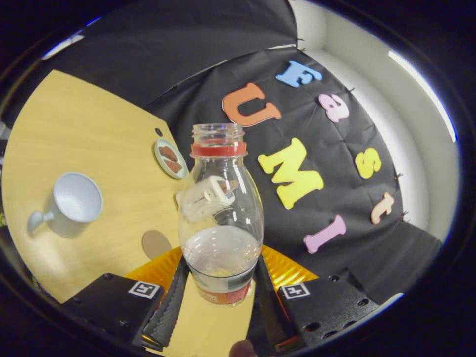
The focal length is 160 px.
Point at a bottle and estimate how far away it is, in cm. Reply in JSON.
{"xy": [220, 209], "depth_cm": 8.8}
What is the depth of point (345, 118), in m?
0.800
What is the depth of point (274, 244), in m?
0.811
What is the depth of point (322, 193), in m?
0.801
